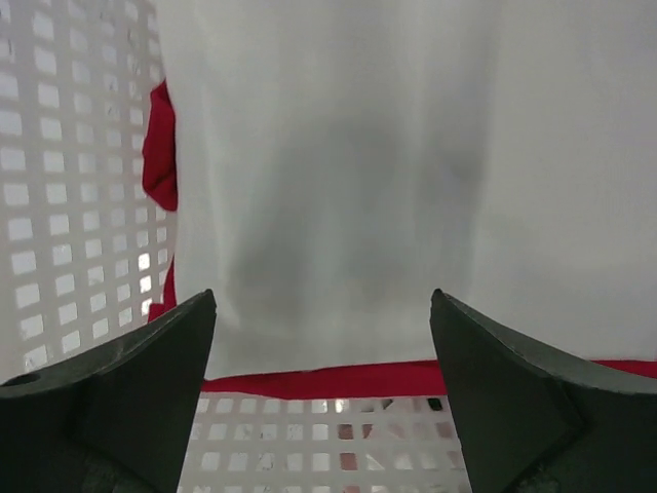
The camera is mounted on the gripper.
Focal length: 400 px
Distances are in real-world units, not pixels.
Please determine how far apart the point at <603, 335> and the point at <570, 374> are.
My estimate is 13.1 centimeters.
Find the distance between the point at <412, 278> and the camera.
Approximately 17.3 centimeters.
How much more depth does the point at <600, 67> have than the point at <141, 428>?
by 5.7 centimeters
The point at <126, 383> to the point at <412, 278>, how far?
Around 12.0 centimeters, point to point.
